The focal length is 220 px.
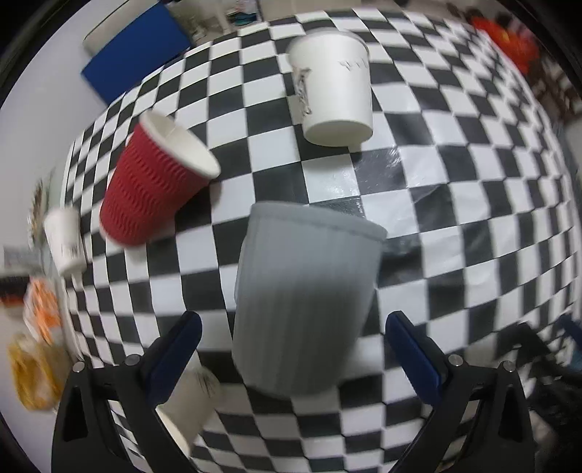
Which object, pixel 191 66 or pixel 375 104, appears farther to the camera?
pixel 191 66

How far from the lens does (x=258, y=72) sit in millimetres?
207

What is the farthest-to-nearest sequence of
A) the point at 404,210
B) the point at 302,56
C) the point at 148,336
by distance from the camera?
the point at 148,336, the point at 404,210, the point at 302,56

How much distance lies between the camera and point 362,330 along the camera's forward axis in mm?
180

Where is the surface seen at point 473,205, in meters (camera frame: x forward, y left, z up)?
(0.167, -0.180, 0.040)

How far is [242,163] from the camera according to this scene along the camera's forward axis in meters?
0.203

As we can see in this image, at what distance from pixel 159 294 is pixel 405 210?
0.862 ft

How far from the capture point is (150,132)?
12.9cm

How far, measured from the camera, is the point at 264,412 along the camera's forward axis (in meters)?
0.189

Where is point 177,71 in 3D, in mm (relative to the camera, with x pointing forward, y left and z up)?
(230, 178, 269)

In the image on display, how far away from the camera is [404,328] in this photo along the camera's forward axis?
98 millimetres

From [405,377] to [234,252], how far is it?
0.674ft

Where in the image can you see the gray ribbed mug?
[306,298]

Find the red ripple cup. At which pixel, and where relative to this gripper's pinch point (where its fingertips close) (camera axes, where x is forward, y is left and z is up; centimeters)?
[153,186], offset (1.8, 11.1, 8.3)

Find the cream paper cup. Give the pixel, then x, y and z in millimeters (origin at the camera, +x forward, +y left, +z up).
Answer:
[189, 404], at (146, 91, -140)

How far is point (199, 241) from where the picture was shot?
206 mm

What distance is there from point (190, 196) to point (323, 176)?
0.393 ft

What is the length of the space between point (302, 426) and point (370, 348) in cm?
11.9

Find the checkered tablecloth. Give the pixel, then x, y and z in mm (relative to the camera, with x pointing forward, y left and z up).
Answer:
[455, 226], at (170, -153, 19)

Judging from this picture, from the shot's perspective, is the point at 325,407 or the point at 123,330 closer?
the point at 325,407

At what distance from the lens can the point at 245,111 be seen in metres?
0.206
